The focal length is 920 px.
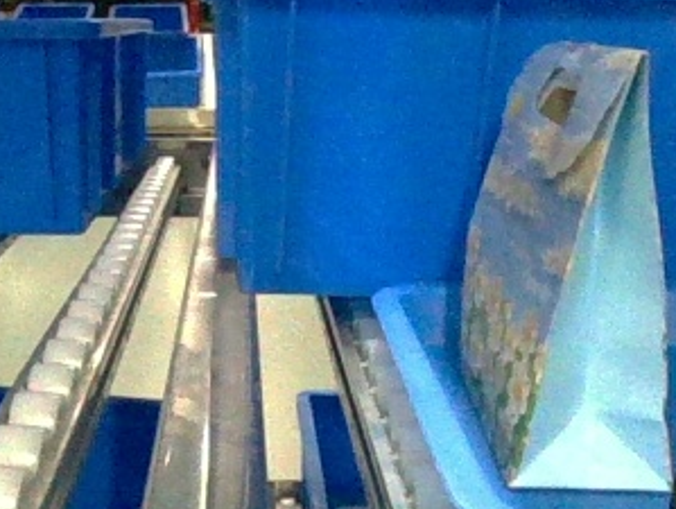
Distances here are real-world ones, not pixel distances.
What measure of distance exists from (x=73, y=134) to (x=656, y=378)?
0.519 meters

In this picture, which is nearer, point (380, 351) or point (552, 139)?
point (552, 139)

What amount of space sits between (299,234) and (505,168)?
12.6 cm

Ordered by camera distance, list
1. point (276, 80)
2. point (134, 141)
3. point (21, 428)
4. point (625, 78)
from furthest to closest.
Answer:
point (134, 141) > point (276, 80) > point (21, 428) > point (625, 78)

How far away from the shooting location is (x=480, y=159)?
48.2 cm

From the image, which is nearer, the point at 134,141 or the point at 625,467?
the point at 625,467

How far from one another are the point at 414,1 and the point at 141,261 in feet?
1.100

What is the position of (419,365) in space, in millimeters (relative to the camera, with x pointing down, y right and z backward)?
(46, 32, -379)

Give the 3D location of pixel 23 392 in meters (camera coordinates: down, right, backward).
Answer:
(0.066, -0.150, -0.418)

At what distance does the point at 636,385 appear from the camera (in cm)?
33.4

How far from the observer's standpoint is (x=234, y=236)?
49.8cm

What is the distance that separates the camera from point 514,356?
35.1 centimetres

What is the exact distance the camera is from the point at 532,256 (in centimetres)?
35.3

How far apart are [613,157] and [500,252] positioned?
84mm

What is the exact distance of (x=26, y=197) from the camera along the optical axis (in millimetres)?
720

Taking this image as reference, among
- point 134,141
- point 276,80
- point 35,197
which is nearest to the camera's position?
point 276,80

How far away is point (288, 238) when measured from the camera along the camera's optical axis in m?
0.486

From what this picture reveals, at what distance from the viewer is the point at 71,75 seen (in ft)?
2.299

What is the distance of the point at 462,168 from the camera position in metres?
0.487

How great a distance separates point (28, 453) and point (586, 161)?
24.5 centimetres

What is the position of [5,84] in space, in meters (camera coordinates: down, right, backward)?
(-0.133, -0.259, -0.694)

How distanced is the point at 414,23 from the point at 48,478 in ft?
0.909

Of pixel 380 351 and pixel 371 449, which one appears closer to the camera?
pixel 371 449
